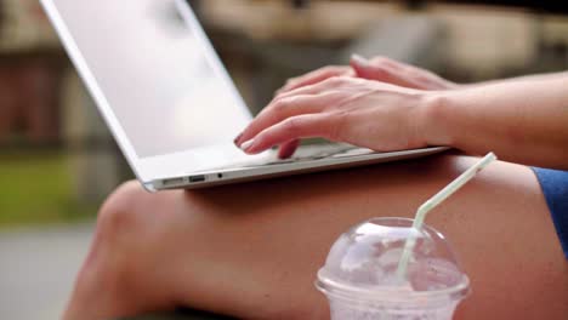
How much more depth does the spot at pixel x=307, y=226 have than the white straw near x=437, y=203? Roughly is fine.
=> 0.19 metres
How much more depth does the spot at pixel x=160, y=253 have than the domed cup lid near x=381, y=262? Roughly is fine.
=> 0.27 metres
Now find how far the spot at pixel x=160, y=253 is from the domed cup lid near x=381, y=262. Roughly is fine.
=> 0.31 metres
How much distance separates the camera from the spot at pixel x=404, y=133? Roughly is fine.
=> 1.09 metres
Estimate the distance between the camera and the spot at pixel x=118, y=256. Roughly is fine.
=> 1.21 metres
